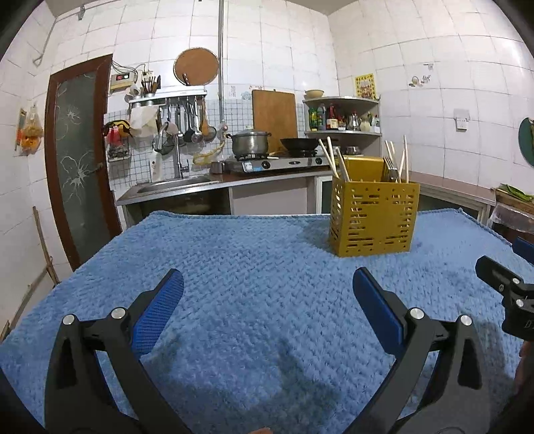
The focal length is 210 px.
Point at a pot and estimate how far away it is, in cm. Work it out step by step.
Location: (247, 142)
Edges: (248, 129), (250, 154)
Apparent span = √((250 - 248)² + (154 - 129)²) = 25 px
Actual span ≈ 15.9 cm
Depth = focal length · actual span / apparent span = 210 · 15.9 / 25 = 133.6 cm
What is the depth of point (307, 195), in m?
1.420
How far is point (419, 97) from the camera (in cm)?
115.9
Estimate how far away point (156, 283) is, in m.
0.266
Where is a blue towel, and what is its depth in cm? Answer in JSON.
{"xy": [267, 339], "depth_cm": 18.3}
